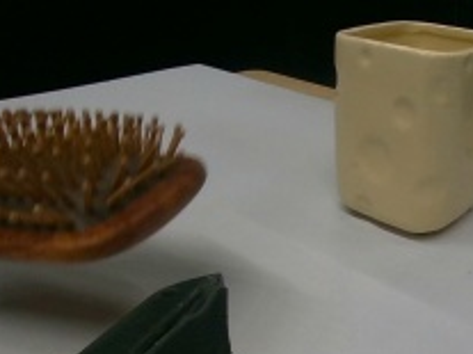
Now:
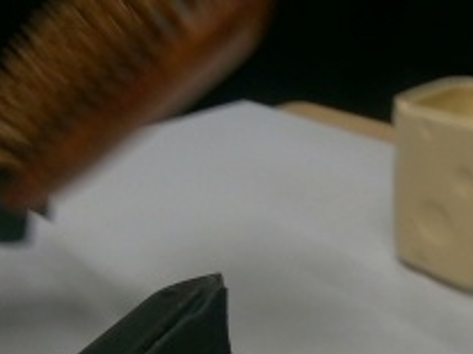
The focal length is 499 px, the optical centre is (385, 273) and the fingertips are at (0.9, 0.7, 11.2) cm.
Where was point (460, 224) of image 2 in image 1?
[400, 159]
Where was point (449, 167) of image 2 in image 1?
[388, 98]
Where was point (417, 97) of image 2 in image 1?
[357, 30]
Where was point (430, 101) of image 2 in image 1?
[372, 36]
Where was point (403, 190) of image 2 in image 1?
[343, 128]
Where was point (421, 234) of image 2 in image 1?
[363, 175]
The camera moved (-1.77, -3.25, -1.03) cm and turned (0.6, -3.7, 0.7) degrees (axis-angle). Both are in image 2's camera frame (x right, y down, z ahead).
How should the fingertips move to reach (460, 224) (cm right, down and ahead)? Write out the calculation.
In image 1: (400, 159)
Lens distortion: small
Without the rotation = (400, 159) rotated by (-0.6, 3.7, -0.7) degrees = (431, 164)
Shift in y = 164 − 224 = -60 px
Pixels from centre = 164 − 273 = -109 px
Depth = (focal length × move down − pixels from centre × move ahead) ÷ shift = (499 × (-3.25) − (-109) × (-1.03)) ÷ (-60) = (-1621.75 − 112.27) ÷ (-60) = -1734.02 ÷ (-60) = 28.9 cm
Right of the camera = (x − centre x) × depth ÷ focal length = (460 − 385) × 28.9 ÷ 499 = 4.3 cm
Down from the camera = (y − centre y) × depth ÷ focal length = (224 − 273) × 28.9 ÷ 499 = -2.8 cm
From the fingertips = (right, down, depth) − fingertips = (4.3, -2.8, 28.9) − (0.9, 0.7, 11.2) = (3.4, -3.5, 17.7) cm
Between the fingers? no
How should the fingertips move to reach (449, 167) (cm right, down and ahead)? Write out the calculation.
In image 1: (388, 98)
Lens distortion: small
Without the rotation = (388, 98) rotated by (-0.6, 3.7, -0.7) degrees = (418, 103)
Shift in y = 103 − 167 = -64 px
Pixels from centre = 103 − 273 = -170 px
Depth = (focal length × move down − pixels from centre × move ahead) ÷ shift = (499 × (-3.25) − (-170) × (-1.03)) ÷ (-64) = (-1621.75 − 175.1) ÷ (-64) = -1796.85 ÷ (-64) = 28.1 cm
Right of the camera = (x − centre x) × depth ÷ focal length = (449 − 385) × 28.1 ÷ 499 = 3.6 cm
Down from the camera = (y − centre y) × depth ÷ focal length = (167 − 273) × 28.1 ÷ 499 = -6.0 cm
From the fingertips = (right, down, depth) − fingertips = (3.6, -6.0, 28.1) − (0.9, 0.7, 11.2) = (2.7, -6.7, 16.9) cm
Between the fingers? no
